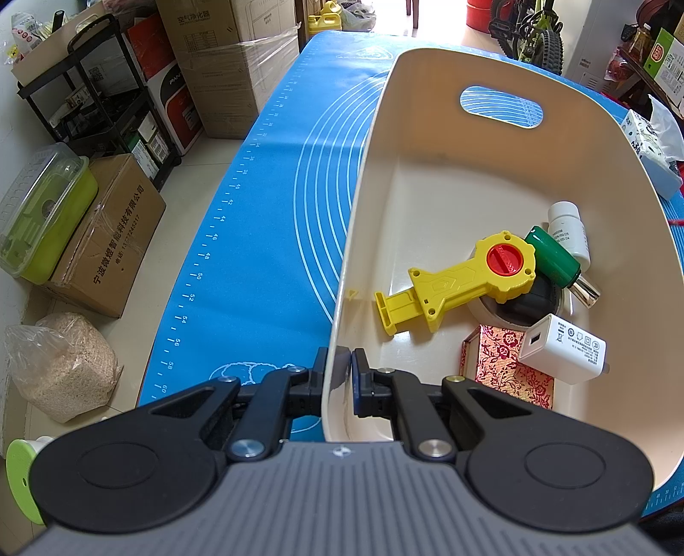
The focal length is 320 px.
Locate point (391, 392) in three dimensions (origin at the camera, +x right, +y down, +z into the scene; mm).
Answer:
(16, 36, 95)

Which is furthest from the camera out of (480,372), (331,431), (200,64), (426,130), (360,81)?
(200,64)

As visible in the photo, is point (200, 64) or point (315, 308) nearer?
point (315, 308)

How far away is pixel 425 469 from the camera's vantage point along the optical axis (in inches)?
2.02

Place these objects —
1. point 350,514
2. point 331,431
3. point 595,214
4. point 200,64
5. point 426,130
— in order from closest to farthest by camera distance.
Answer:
point 350,514 → point 331,431 → point 595,214 → point 426,130 → point 200,64

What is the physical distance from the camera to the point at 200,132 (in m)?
1.006

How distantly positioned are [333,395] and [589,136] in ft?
0.977

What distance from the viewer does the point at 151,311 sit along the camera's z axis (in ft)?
2.372

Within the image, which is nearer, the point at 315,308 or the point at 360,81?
the point at 315,308

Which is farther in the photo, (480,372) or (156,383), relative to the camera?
(156,383)

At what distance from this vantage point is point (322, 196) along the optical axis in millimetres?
282

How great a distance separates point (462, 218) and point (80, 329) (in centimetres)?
81.5

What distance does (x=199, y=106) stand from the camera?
87.1cm

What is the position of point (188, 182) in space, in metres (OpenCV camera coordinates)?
(-0.494, -0.310, 0.917)

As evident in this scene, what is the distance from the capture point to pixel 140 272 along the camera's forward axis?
77.5 cm

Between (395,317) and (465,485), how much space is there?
0.162 metres

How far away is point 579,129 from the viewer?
8.15 inches

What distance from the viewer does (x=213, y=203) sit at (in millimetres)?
286

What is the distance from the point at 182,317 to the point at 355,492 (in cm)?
23.1

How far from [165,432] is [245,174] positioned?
0.936 feet

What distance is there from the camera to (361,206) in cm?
14.0

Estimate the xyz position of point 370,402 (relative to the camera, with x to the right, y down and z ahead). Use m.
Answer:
(0.009, 0.039, 0.094)

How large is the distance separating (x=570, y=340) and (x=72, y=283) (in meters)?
0.834
